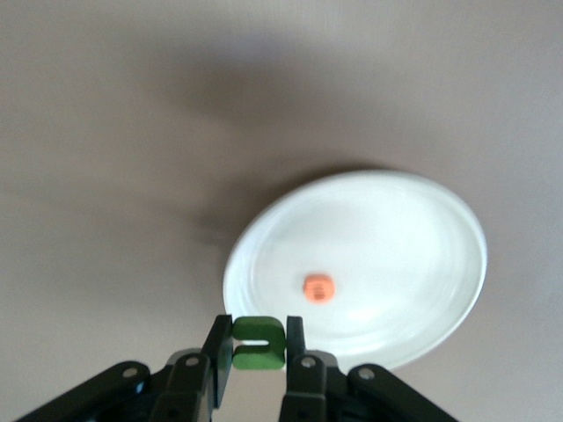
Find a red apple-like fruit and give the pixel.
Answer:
I'd need a view that shows the red apple-like fruit, and this one doesn't.
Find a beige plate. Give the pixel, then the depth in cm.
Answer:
396,229, 25.4 centimetres
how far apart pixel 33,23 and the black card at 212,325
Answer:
This image doesn't seem to have a black card in it.
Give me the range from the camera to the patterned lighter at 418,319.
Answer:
This photo doesn't show any patterned lighter.
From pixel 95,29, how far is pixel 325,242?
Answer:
Approx. 19.7 centimetres
